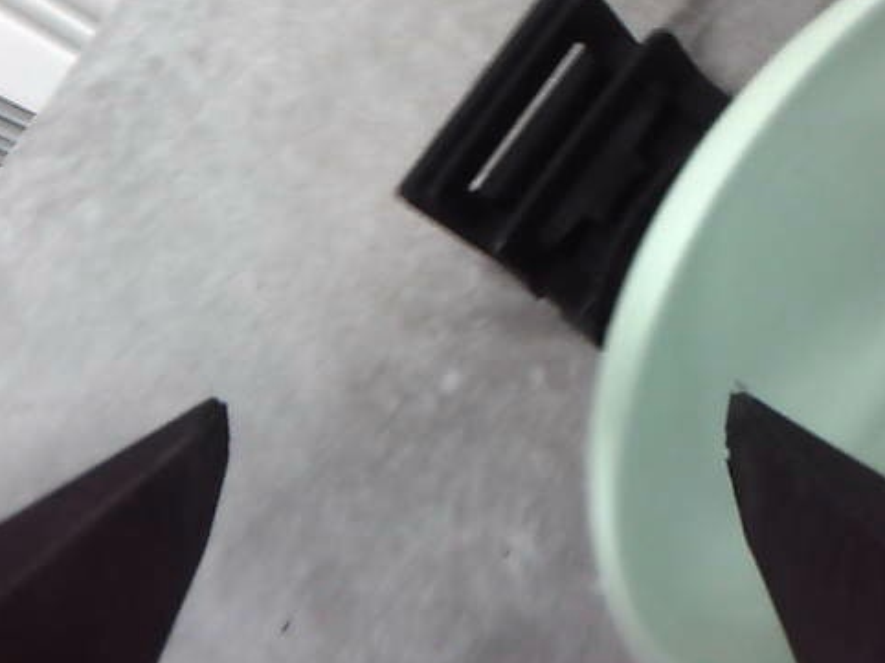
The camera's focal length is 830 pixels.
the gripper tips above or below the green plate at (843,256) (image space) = below
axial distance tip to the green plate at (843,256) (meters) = 0.074
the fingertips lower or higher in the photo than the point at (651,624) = higher
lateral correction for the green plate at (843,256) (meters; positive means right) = 0.085
